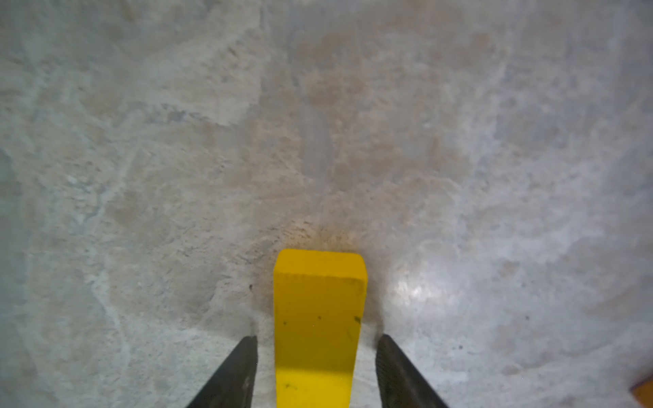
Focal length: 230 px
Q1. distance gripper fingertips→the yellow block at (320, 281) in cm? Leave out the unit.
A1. 4.2

